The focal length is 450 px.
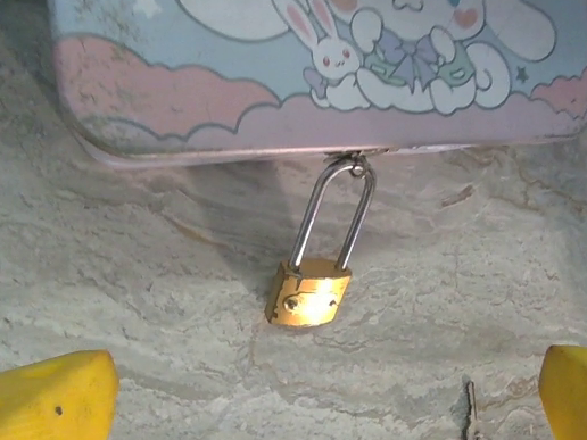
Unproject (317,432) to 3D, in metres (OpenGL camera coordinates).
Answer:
(0.011, -0.094, -0.200)

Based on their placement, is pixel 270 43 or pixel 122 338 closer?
pixel 270 43

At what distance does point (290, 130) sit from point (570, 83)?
0.370 ft

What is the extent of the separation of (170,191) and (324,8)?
0.09m

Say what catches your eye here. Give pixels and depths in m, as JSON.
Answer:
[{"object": "key", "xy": [473, 436], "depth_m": 0.237}, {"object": "padlock", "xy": [308, 295], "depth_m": 0.175}, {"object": "pale blue cartoon tin", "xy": [291, 35], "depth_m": 0.109}]

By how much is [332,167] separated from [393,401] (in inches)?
4.99

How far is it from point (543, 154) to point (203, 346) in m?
0.22

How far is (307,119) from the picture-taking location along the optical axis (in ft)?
0.37

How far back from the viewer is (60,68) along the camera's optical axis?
9.0cm

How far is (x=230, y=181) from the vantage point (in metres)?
0.18

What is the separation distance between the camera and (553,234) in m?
0.26

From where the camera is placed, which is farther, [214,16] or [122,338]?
[122,338]

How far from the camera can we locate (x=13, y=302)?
5.98 inches

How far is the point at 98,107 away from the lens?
0.302ft

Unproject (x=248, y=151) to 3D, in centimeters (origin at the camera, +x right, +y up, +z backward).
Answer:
(-1.1, 1.6, -10.6)

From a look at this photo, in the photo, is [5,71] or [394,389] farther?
[394,389]

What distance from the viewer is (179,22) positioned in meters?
0.10

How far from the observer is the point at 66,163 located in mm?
157
